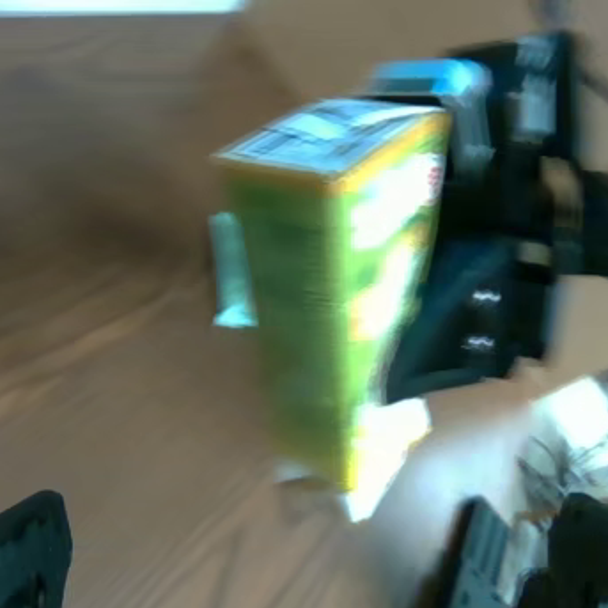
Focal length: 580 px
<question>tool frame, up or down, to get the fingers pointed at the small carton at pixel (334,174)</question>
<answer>Up.</answer>
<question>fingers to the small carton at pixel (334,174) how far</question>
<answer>Approximately 7.3 cm.</answer>
